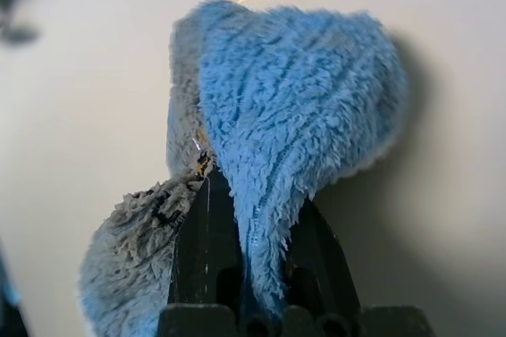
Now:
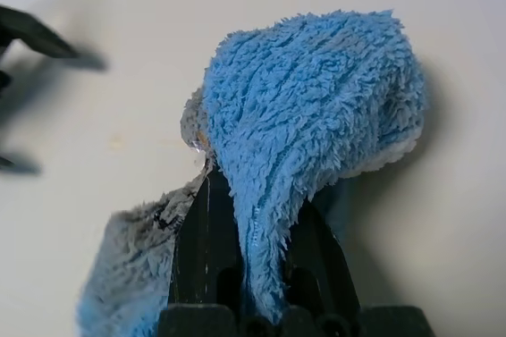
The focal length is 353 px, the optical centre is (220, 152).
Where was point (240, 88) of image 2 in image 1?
moved
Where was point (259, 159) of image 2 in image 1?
moved
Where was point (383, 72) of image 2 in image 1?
moved
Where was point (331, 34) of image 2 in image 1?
moved
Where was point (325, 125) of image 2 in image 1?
moved
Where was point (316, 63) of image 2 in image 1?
moved
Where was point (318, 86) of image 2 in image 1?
moved
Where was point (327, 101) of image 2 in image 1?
moved
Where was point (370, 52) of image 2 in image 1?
moved
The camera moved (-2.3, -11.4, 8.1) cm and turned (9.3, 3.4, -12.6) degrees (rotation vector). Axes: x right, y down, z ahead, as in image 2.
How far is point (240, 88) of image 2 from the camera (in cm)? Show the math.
In image 1: it moved, so can't triangulate
Depth ~ 10.2 cm
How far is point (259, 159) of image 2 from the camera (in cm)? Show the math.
In image 1: it moved, so can't triangulate
Depth ~ 9.2 cm
